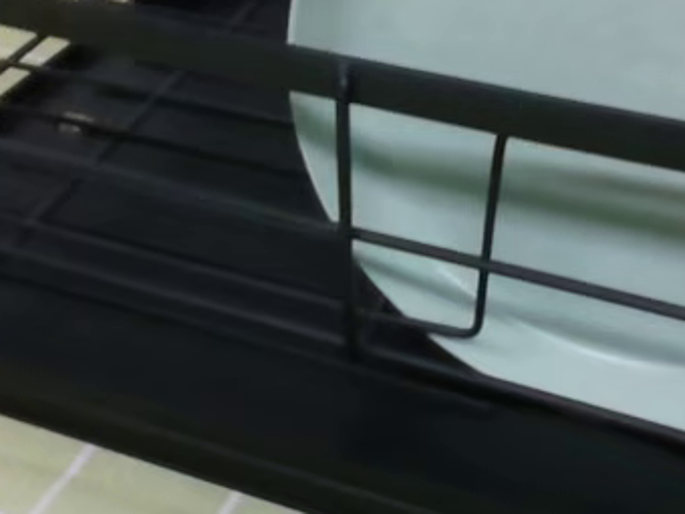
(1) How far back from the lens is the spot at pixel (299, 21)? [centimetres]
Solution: Roughly 36.3 cm.
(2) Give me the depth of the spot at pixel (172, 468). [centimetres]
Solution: Roughly 37.5 cm.
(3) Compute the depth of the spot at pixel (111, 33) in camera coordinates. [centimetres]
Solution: Roughly 32.8 cm.
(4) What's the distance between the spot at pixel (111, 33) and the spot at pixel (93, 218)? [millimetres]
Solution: Roughly 147 mm.
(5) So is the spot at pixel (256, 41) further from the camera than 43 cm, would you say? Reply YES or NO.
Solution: NO.
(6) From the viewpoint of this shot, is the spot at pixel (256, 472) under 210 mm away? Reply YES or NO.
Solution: NO.
